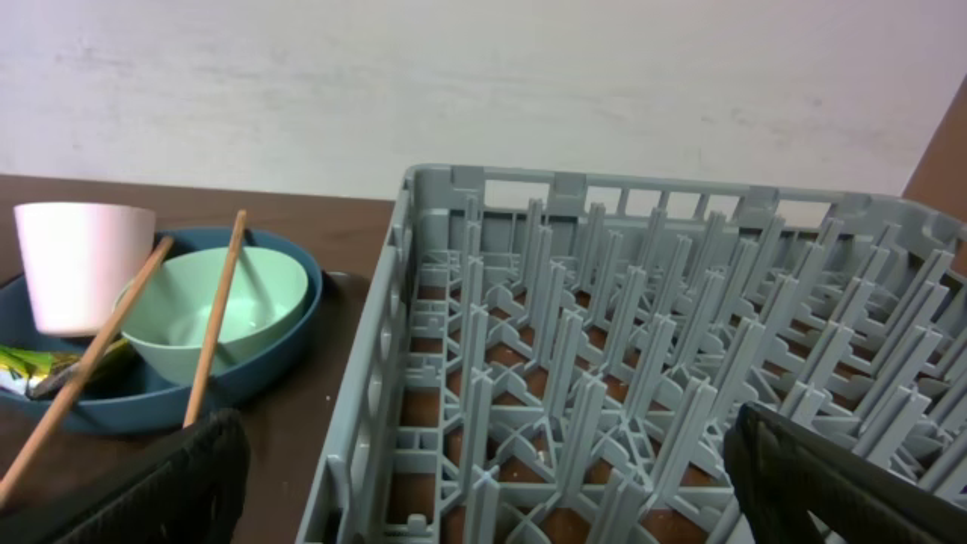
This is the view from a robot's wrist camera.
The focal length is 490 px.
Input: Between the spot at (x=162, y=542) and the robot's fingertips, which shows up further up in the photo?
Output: The robot's fingertips
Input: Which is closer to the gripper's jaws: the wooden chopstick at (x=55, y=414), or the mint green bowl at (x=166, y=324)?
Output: The wooden chopstick
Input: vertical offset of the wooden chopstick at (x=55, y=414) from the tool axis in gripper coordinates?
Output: Down: 3.4 inches
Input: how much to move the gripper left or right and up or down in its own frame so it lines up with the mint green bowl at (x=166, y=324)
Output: Left: 8.8 inches; down: 4.3 inches
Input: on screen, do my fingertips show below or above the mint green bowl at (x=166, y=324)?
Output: Below
